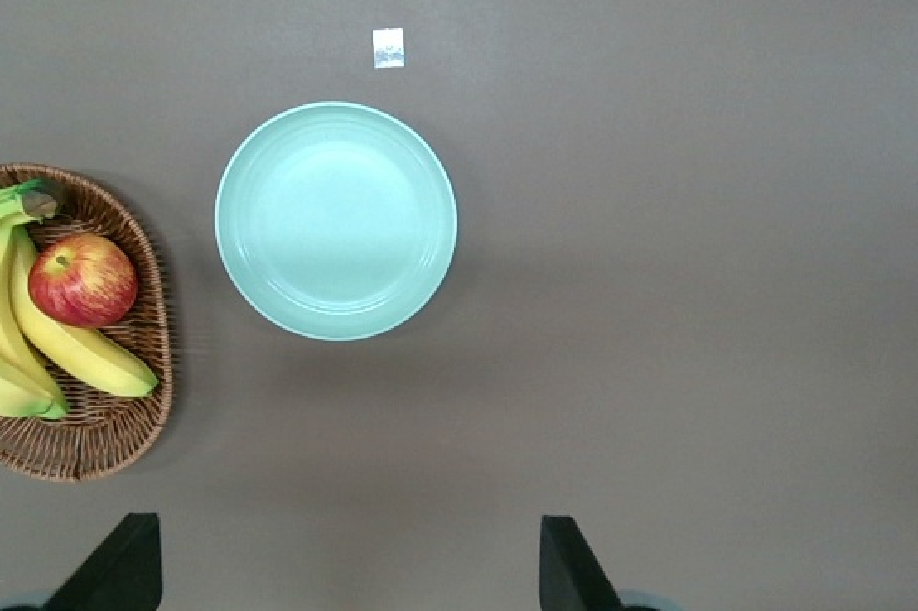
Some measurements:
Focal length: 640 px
TCP vertical move in camera frame for the small paper scrap seen at (388, 48) = up
